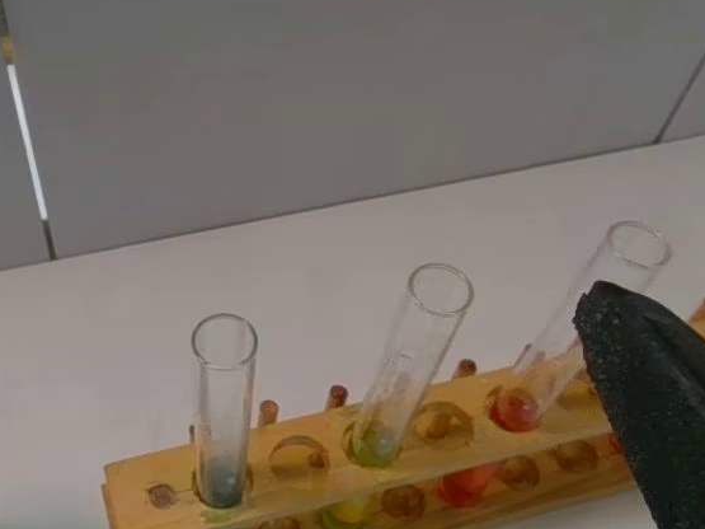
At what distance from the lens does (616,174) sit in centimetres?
58.9

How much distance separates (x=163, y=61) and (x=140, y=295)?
139 millimetres

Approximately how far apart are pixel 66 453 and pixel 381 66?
0.26 metres

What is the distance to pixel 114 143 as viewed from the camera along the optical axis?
424mm

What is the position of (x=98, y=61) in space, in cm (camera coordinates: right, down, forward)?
(-12.1, -9.7, 38.2)

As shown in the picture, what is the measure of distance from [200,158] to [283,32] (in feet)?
0.28

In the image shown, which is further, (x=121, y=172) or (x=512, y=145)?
(x=512, y=145)

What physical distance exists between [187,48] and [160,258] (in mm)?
139

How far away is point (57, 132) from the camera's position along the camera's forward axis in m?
0.40

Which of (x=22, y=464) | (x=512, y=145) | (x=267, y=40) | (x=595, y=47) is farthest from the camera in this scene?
(x=512, y=145)

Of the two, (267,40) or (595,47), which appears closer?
(267,40)

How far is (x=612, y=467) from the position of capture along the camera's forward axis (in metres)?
0.42

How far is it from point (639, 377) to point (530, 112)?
1.444ft

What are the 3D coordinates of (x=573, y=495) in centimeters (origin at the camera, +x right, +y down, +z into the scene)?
(10.2, 11.0, 40.7)

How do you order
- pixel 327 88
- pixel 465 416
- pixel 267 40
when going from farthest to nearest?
pixel 327 88, pixel 267 40, pixel 465 416

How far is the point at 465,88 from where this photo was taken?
499 millimetres

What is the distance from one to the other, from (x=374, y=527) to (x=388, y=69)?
9.45 inches

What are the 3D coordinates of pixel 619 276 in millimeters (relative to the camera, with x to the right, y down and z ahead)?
(80, 4, 272)

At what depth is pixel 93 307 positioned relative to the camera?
0.46 meters

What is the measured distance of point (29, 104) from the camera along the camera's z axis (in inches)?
15.10

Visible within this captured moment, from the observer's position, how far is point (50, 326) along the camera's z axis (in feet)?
1.46

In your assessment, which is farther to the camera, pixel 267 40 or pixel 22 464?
pixel 267 40

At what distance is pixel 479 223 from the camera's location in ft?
1.78
